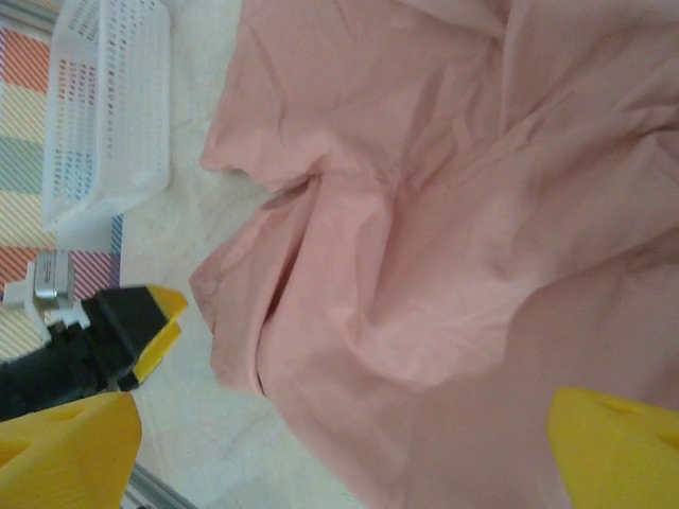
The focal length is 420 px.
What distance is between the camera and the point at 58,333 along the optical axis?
30.0 centimetres

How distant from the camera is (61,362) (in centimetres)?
29.3

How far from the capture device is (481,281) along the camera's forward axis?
0.726 ft

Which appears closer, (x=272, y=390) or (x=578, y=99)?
(x=578, y=99)

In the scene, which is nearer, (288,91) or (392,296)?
(392,296)

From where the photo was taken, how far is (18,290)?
33.1 cm

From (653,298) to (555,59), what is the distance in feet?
0.466

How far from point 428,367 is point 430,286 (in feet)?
0.239

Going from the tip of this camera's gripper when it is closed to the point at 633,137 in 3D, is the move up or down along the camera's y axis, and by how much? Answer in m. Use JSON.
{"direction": "up", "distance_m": 0.091}

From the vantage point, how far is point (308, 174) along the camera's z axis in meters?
0.339

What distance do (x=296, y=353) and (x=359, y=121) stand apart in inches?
7.33

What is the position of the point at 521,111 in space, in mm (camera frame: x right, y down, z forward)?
(114, -88, 252)

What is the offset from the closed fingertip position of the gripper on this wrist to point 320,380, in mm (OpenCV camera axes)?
(-13, 66, 246)

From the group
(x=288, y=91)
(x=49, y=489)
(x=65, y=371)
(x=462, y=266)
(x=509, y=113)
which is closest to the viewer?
(x=49, y=489)

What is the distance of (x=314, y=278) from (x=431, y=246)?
0.097 meters

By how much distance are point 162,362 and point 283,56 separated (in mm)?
413

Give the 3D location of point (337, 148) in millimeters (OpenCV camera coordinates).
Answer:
(2, -77, 301)

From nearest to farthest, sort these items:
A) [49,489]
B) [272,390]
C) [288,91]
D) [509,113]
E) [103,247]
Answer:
1. [49,489]
2. [509,113]
3. [272,390]
4. [288,91]
5. [103,247]

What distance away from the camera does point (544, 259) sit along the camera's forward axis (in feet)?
0.674

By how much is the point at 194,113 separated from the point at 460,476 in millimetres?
502

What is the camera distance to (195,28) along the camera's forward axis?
21.78 inches

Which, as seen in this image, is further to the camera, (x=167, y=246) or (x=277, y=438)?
(x=167, y=246)

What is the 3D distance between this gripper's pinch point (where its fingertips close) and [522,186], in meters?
0.171

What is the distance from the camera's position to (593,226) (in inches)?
7.67

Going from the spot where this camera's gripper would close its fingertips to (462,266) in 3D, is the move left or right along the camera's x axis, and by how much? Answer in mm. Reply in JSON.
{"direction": "right", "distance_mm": 68}

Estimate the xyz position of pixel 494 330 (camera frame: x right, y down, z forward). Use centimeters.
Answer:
(9.8, 4.6, 25.4)

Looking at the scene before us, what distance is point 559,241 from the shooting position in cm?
20.2
